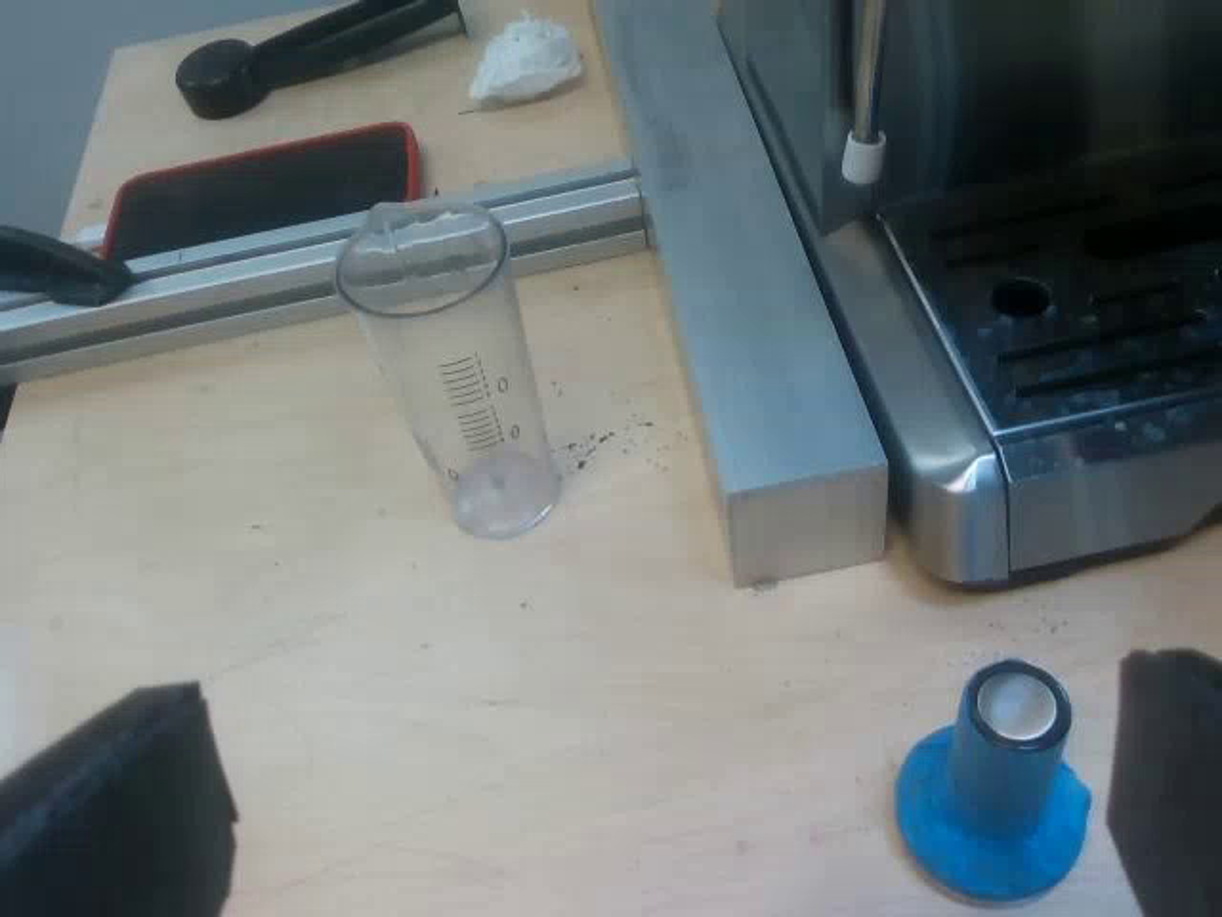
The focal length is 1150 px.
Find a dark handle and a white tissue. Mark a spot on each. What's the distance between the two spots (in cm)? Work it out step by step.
Dark handle: at (44, 266), depth ≈ 48.4 cm
White tissue: at (531, 56), depth ≈ 57.4 cm
Gap in the image plane ≈ 22.9 cm
Depth gap = 57.4 - 48.4 = 9.0 cm
Total distance = sqrt(gap in the image plane^2 + depth gap^2) = sqrt(22.9^2 + 9.0^2) = 24.6 cm
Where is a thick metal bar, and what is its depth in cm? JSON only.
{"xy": [795, 453], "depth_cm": 35.7}
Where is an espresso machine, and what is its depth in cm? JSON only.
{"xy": [999, 170], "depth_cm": 41.0}
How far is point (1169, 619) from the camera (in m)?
0.361
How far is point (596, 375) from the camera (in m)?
0.463
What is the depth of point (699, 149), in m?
0.463
